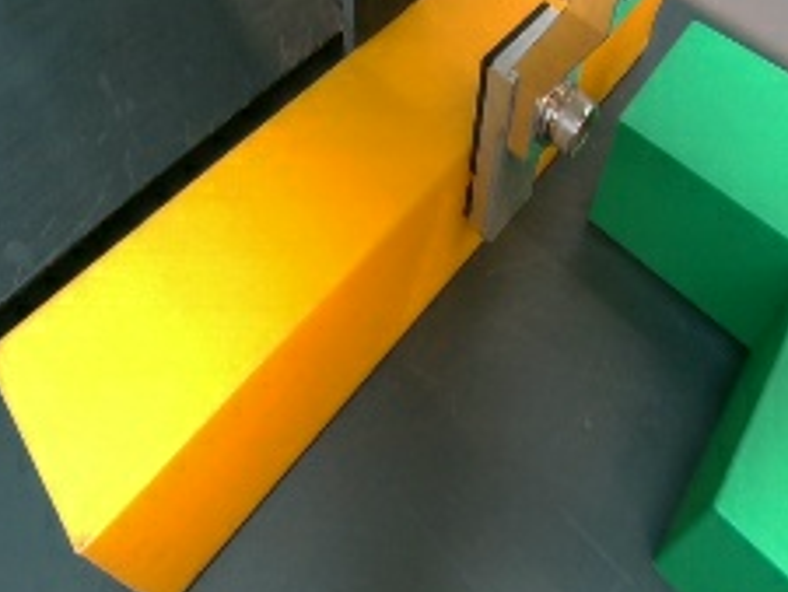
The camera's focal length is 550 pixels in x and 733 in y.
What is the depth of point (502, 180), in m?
0.122
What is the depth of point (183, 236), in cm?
10.8
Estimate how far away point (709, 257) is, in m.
0.138
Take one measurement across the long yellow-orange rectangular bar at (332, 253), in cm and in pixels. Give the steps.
Real span ≈ 5.3 cm
Edges: (226, 163), (410, 320)
Span in the image = sqrt((410 - 226)^2 + (320 - 163)^2) = 242 px
